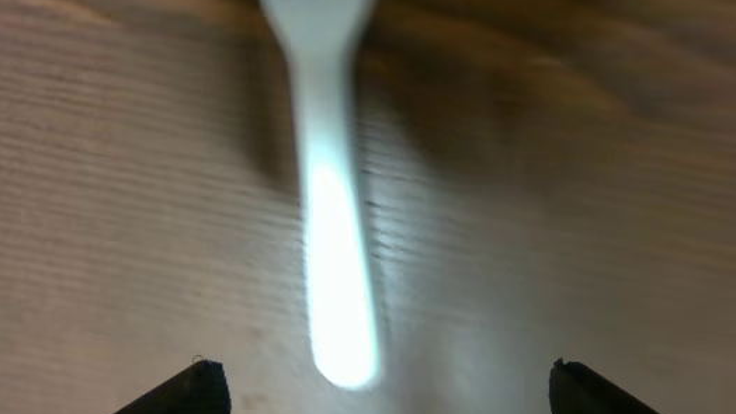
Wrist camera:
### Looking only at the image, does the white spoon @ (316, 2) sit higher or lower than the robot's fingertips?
higher

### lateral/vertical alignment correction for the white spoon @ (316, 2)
1.6 cm to the left / 7.2 cm up

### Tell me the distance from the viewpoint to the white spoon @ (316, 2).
11.1 cm

